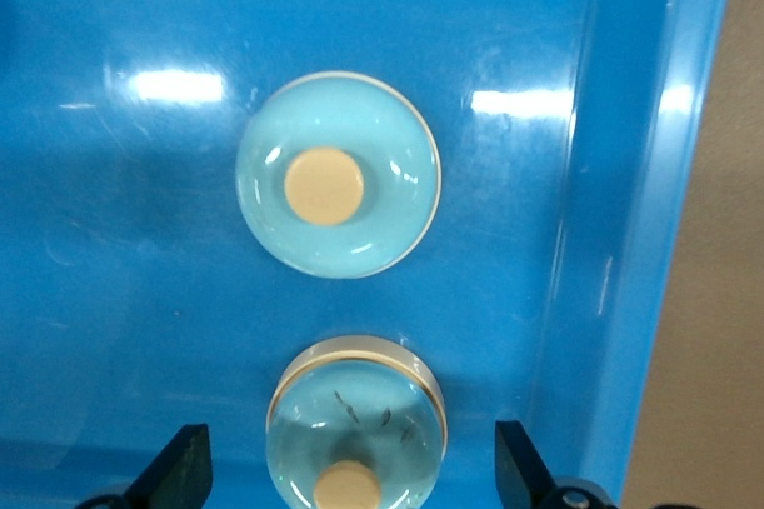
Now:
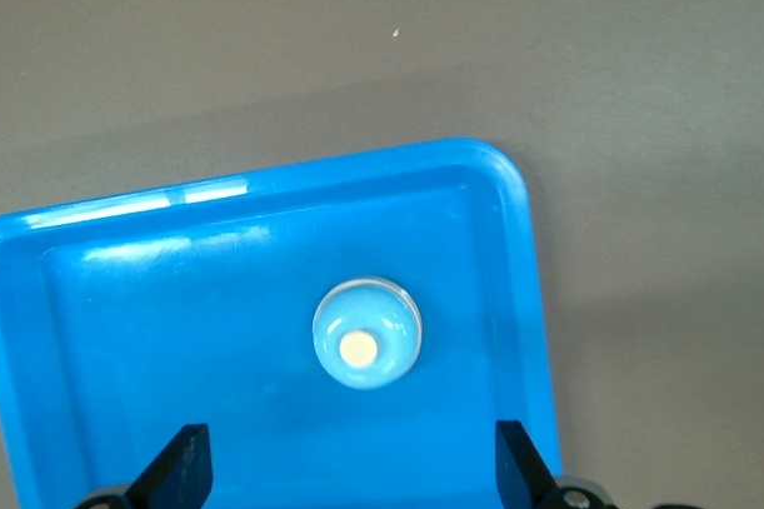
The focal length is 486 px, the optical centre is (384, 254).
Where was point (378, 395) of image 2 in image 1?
[335, 302]
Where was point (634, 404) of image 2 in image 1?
[741, 397]
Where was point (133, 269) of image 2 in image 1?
out of view
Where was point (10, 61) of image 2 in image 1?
out of view
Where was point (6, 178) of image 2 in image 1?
out of view
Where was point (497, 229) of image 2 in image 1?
[645, 25]
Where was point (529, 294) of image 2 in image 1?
[677, 163]
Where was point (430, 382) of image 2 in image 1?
[431, 297]
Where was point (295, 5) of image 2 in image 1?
out of view
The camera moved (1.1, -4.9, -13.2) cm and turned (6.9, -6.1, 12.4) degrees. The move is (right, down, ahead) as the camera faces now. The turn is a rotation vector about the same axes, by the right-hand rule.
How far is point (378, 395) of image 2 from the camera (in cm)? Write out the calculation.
Same point in image 1: (335, 302)
Lens distortion: small
Corrected for the turn = (335, 302) rotated by (-6.9, 6.1, -12.4) degrees = (404, 365)
Disparity in y = 365 - 395 = -30 px
Pixels from centre = 365 - 254 = 111 px
Depth = (focal length * move down - pixels from centre * move ahead) / disparity = (486 * (-4.9) - 111 * (-13.2)) / (-30) = (-2381.4 - (-1465.2)) / (-30) = -916.2 / (-30) = 30.5 cm
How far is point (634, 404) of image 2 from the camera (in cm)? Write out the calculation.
Same point in image 1: (741, 397)
Lens distortion: small
Corrected for the turn = (741, 397) rotated by (-6.9, 6.1, -12.4) degrees = (876, 381)
Disparity in x = 876 - 634 = 242 px
Pixels from centre = 876 - 384 = 492 px
Depth = (focal length * move right - pixels from centre * move ahead) / disparity = (486 * 1.1 - 492 * (-13.2)) / 242 = (534.6 - (-6494.4)) / 242 = 7029 / 242 = 29.0 cm
